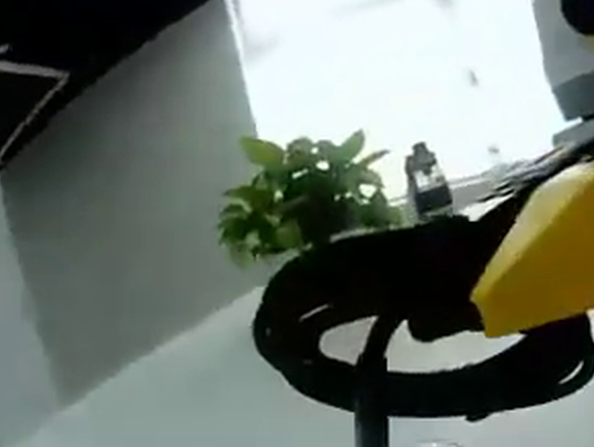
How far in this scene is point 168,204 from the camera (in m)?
2.639

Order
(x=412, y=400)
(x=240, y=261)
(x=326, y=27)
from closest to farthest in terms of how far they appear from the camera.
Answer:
(x=412, y=400)
(x=240, y=261)
(x=326, y=27)

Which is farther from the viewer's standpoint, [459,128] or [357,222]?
[459,128]

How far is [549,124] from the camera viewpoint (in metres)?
1.948

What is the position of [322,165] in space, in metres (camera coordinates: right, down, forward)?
(0.049, -0.119, 0.883)

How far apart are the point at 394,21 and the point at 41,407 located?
2973 mm

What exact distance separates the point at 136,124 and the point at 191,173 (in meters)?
0.579

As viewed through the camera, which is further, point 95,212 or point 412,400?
point 95,212

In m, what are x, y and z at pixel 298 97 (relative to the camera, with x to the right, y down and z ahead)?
(-0.021, -0.702, 2.366)

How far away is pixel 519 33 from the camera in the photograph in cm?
195.7

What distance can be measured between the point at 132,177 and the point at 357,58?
1.562 metres

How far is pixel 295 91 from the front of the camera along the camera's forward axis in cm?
236.7

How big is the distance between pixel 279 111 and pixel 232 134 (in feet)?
0.979

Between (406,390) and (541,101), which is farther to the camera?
(541,101)

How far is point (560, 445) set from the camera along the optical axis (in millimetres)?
189

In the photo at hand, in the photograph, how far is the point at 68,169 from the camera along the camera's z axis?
2.918 meters

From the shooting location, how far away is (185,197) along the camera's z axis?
2.598 meters

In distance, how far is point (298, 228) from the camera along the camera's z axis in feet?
2.550

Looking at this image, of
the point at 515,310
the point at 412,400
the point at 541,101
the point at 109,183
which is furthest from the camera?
the point at 109,183

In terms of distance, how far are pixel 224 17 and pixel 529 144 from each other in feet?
6.310

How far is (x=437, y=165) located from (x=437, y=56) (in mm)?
1602

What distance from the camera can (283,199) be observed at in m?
0.861

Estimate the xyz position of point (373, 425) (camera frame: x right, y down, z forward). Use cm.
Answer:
(1.6, 4.4, 8.7)
